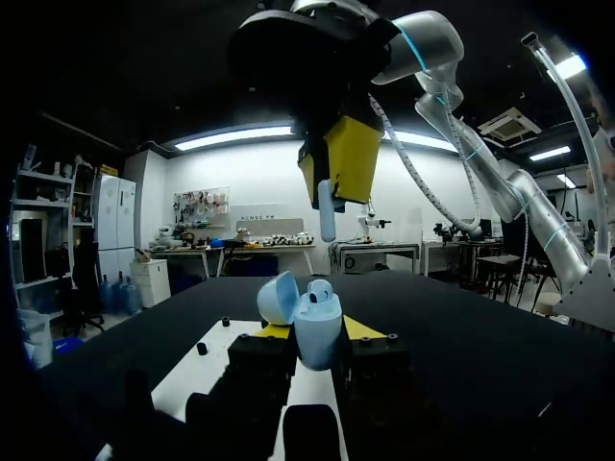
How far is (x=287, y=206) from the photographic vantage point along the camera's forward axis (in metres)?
3.06

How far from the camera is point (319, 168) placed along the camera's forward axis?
0.390 feet

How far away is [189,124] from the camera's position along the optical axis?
97.55 inches

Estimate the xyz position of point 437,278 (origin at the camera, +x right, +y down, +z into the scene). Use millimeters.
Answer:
(2063, 645, 3154)

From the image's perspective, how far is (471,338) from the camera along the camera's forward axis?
187 millimetres

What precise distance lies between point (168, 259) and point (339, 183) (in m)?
3.78

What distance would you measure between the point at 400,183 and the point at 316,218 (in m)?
1.55

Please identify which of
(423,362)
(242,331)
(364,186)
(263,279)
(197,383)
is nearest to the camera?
(364,186)

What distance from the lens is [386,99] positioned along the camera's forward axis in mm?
2544

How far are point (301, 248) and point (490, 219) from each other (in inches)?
161.17

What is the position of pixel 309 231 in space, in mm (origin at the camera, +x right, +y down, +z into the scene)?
(-179, -150, 3053)

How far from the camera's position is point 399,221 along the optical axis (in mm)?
3129

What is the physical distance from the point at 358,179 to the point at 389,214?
3260mm

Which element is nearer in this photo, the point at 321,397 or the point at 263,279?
the point at 321,397

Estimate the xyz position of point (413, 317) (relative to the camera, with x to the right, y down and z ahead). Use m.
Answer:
(0.149, 0.123, 0.290)

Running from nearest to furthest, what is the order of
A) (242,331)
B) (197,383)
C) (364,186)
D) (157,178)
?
1. (364,186)
2. (197,383)
3. (242,331)
4. (157,178)

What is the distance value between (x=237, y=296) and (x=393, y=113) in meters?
3.40

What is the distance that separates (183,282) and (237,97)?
9.628 feet

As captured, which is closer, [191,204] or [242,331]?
[242,331]

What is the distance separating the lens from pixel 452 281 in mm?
2971

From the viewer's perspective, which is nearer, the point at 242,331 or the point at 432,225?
the point at 242,331

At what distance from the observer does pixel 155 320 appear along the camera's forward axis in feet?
0.80

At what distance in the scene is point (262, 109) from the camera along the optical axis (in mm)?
2630
